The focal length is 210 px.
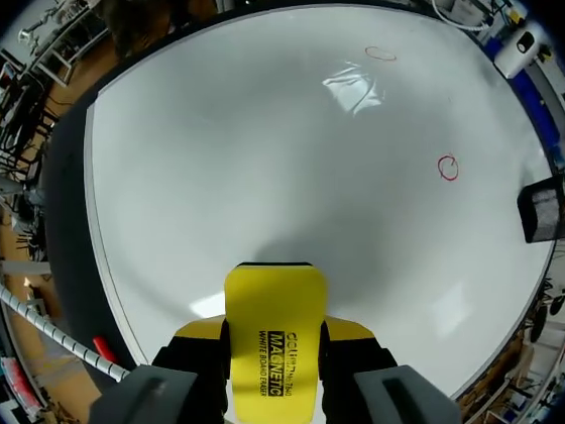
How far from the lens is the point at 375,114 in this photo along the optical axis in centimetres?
17.3

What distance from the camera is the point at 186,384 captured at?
1.68 inches

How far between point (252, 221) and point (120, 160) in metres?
0.156

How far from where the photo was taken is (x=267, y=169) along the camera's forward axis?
16.2cm

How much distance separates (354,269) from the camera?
14.8cm

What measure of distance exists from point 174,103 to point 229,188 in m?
0.119

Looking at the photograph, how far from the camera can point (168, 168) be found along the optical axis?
16.4 centimetres

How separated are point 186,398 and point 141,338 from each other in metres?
0.153

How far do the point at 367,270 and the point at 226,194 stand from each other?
0.122 metres

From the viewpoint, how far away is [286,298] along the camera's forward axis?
89mm

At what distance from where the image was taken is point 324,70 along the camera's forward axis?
0.604 feet

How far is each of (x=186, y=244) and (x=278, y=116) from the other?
5.15 inches

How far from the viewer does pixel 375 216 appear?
15.5 centimetres

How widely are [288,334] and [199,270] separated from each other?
0.091 metres

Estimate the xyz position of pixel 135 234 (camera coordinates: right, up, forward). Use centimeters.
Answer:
(-12.7, -1.8, 15.3)

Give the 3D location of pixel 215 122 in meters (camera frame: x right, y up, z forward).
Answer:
(-0.059, 0.080, 0.171)

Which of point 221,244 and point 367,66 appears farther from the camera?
point 367,66

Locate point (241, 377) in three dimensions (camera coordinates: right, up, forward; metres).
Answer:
(-0.020, -0.081, 0.080)

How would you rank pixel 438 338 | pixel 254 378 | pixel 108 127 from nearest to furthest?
pixel 254 378 → pixel 438 338 → pixel 108 127

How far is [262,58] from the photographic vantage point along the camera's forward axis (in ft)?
0.617

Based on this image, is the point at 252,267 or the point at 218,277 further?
the point at 218,277

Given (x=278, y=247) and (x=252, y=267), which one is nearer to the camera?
(x=252, y=267)

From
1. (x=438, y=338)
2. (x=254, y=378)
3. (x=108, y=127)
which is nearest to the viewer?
(x=254, y=378)
